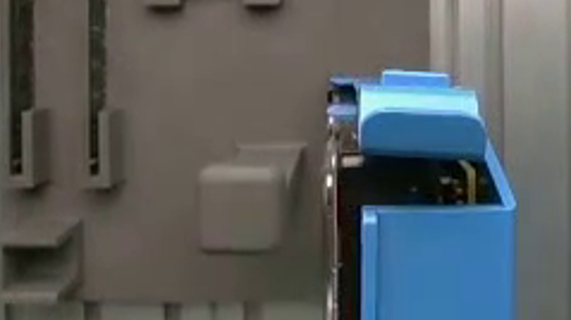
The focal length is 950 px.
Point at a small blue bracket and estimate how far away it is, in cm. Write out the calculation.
Position in the image: (438, 261)
Endpoints: (361, 237), (514, 235)
Apparent size = √((514 - 361)² + (237 - 235)²) = 153 px
Real size ≈ 2.0 cm
Distance from the camera = focal length · real size / apparent size = 950 · 2.0 / 153 = 12.4 cm
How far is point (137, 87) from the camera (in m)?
0.455
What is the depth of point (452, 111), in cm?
12.7
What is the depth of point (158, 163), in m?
0.456
